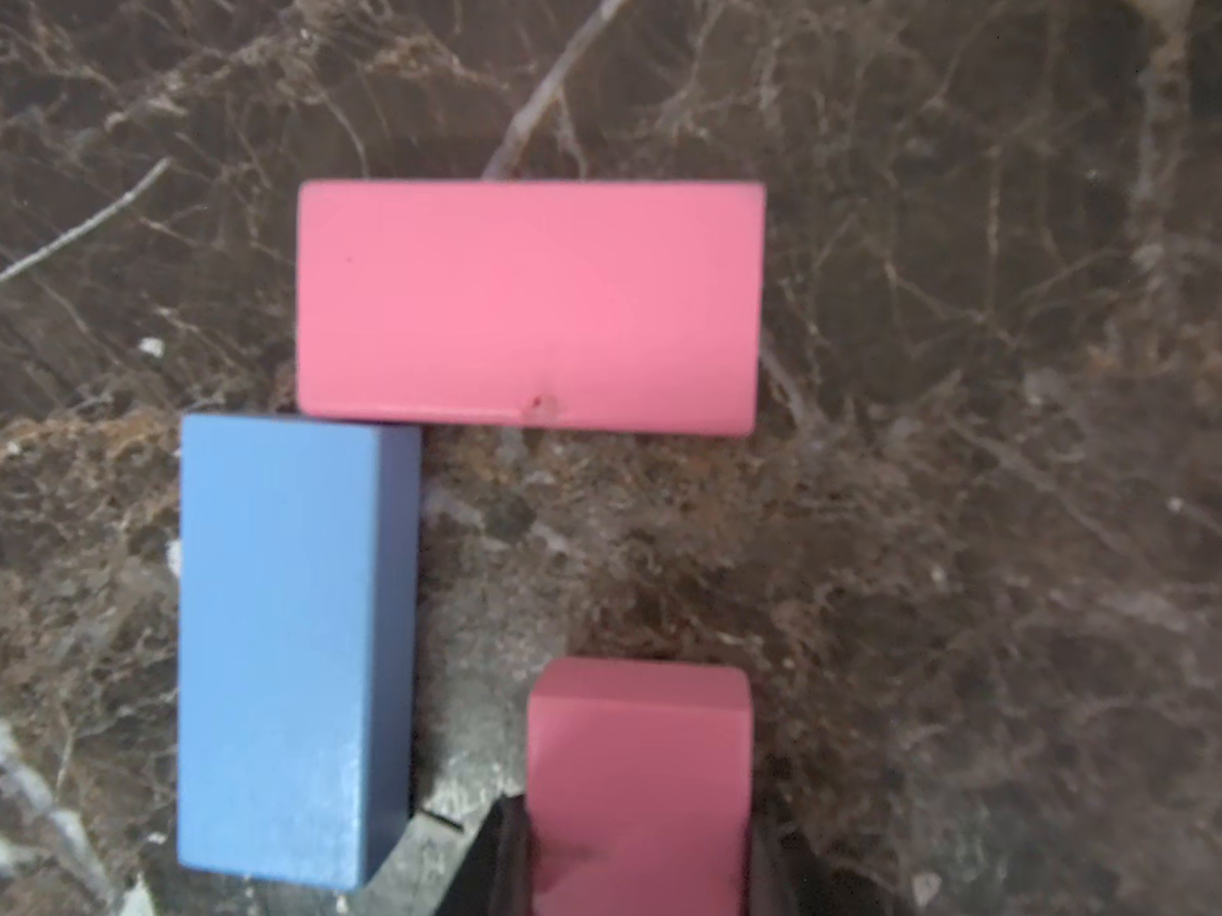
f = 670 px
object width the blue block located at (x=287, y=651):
32 mm
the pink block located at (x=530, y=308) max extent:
60 mm
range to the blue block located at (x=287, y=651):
92 mm
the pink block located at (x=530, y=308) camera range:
85 mm
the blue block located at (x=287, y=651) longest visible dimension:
60 mm
